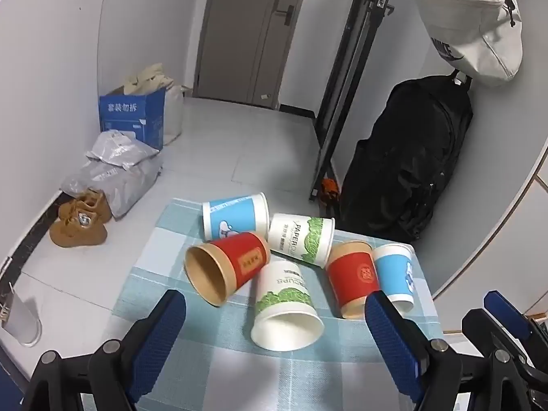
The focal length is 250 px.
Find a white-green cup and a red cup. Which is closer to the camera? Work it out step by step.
White-green cup: pixel (301, 239), depth ≈ 30.4 cm
Red cup: pixel (230, 269), depth ≈ 23.4 cm
Depths: 23.4 < 30.4
Closer to the camera: red cup
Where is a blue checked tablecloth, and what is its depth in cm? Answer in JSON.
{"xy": [275, 391], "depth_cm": 20.4}
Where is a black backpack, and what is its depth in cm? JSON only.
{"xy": [409, 163], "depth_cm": 41.7}
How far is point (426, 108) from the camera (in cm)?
37.4
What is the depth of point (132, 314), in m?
0.224
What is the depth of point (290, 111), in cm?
218.7
